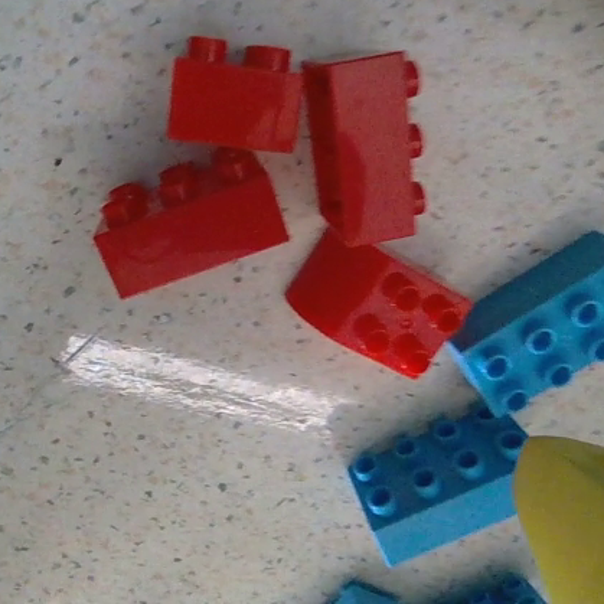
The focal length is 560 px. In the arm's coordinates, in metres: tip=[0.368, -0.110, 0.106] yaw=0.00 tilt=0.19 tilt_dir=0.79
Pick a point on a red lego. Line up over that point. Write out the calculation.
Red lego: pixel (211, 215)
Where the gripper would land: (199, 267)
Gap right in the picture ≈ 0.001 m
Gap up in the picture ≈ 0.025 m
Picture right, in the arm's axes = (cos(yaw), sin(yaw)) = (cos(0.00), sin(0.00)) = (1.000, 0.000)
Picture up, in the arm's axes = (-sin(yaw), cos(yaw)) = (0.000, 1.000)
Move = gap right × picture right + gap up × picture up = 0.001 × (1.000, 0.000) + 0.025 × (0.000, 1.000) = (0.001, 0.025) m
New position = tip + move = (0.368, -0.110) + (0.001, 0.025) = (0.369, -0.085) m
Distance to move = √(0.001² + 0.025²) = 0.025 m
Lined up before moving (within 0.02 m)? 0.025 ≥ 0.02, so no
